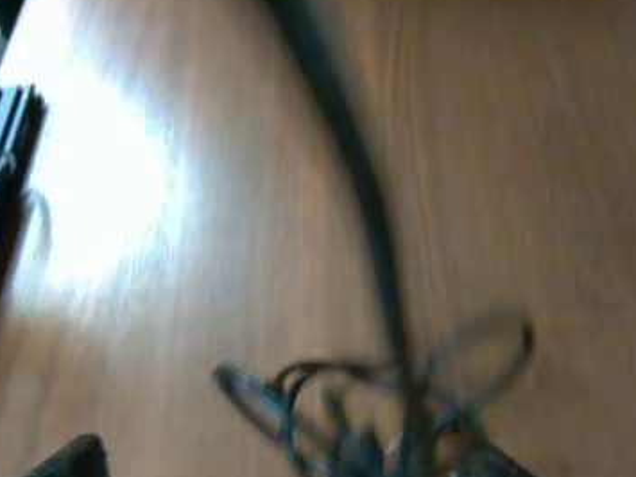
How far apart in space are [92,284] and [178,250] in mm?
71

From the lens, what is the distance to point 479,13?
56.5 centimetres

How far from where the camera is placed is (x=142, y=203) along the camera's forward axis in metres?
0.473

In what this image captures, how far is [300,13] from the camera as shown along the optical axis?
585mm

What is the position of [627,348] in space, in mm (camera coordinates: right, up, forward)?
(200, -72, 384)

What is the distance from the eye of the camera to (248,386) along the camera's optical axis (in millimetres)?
385

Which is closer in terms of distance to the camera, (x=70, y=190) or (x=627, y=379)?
(x=627, y=379)

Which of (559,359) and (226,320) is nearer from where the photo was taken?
(559,359)

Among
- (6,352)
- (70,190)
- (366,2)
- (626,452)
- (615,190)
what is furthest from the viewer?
(366,2)

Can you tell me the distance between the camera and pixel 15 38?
602mm

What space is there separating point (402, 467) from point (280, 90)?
337mm

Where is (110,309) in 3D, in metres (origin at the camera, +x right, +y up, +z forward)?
(-0.155, -0.053, 0.423)

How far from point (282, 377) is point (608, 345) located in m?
0.214

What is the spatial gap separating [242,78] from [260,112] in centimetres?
4.8

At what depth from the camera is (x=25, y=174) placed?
1.640ft

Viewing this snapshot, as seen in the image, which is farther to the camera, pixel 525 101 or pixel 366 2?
pixel 366 2

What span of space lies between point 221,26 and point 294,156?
0.190 metres

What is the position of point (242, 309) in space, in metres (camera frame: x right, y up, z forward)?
(-0.055, -0.051, 0.416)

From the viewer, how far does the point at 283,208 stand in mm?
460

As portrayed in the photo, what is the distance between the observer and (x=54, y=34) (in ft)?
1.963

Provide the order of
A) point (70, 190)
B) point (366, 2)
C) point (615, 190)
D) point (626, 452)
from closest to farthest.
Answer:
point (626, 452)
point (615, 190)
point (70, 190)
point (366, 2)

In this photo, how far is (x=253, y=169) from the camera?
484 millimetres

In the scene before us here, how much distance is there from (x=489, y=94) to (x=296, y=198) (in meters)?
0.192
